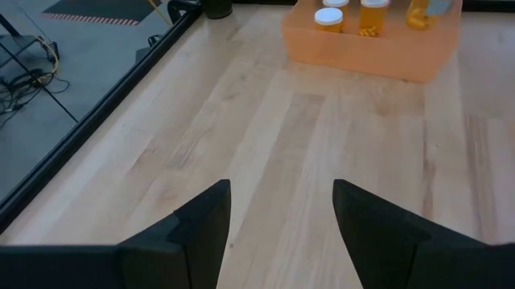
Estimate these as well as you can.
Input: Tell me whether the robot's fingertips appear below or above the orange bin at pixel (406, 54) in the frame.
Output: below
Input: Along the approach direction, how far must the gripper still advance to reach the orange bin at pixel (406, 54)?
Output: 294 mm
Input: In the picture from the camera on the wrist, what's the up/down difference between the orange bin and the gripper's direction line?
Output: up: 53 mm
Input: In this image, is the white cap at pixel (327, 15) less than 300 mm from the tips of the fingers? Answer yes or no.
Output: no
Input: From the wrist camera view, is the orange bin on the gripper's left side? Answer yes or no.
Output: no
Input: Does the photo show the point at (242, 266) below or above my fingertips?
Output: below
